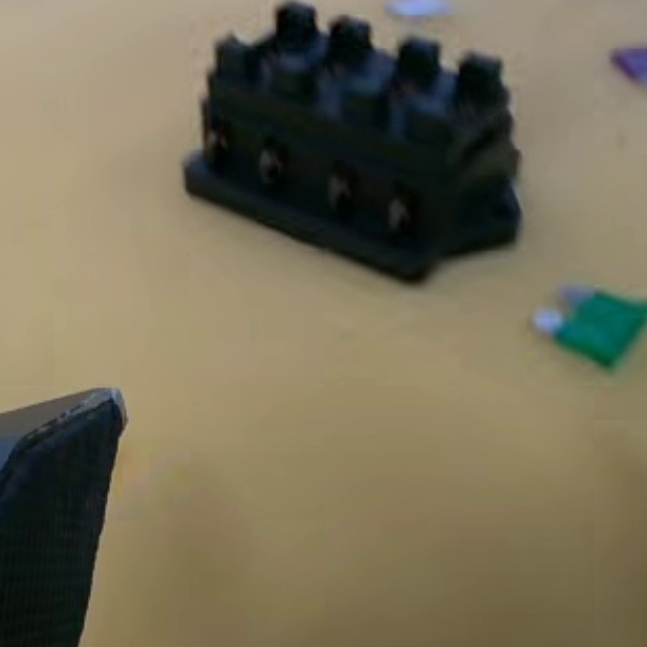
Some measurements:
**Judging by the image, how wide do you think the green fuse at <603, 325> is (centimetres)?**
2 cm, roughly.

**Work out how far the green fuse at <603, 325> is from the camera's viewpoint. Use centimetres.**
That's 17 cm.

